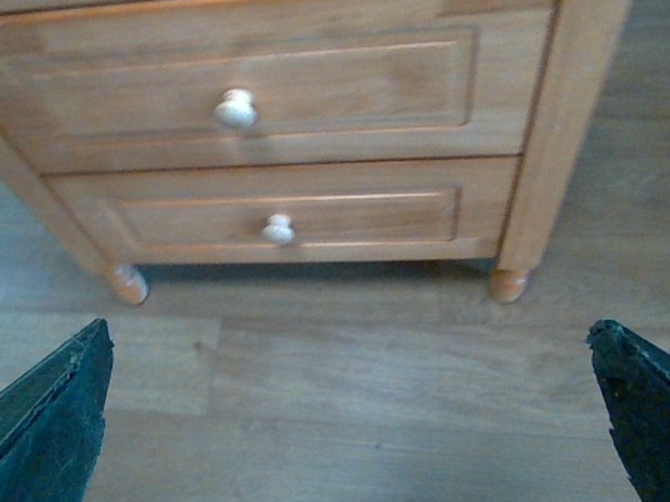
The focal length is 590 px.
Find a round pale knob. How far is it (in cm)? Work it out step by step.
Position in the image: (234, 113)
Opposite edges: (215, 108), (254, 108)
Size in the image = 254 - 215 = 39 px
Actual size ≈ 2.4 cm
Distance from the camera = focal length * actual size / size in the image = 590 * 2.4 / 39 = 36.3 cm
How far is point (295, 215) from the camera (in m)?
0.49
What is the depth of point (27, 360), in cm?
67.2
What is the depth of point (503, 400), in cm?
56.5
